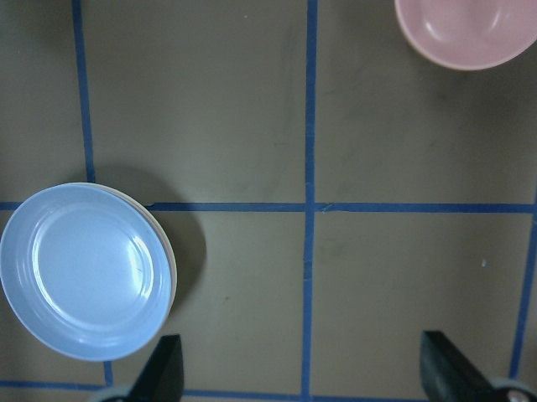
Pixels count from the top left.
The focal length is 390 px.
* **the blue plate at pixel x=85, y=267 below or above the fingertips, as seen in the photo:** above
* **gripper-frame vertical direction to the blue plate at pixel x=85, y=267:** down
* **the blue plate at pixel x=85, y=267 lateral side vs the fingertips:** left
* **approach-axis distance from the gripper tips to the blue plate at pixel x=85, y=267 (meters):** 0.293
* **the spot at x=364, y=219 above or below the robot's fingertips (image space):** above
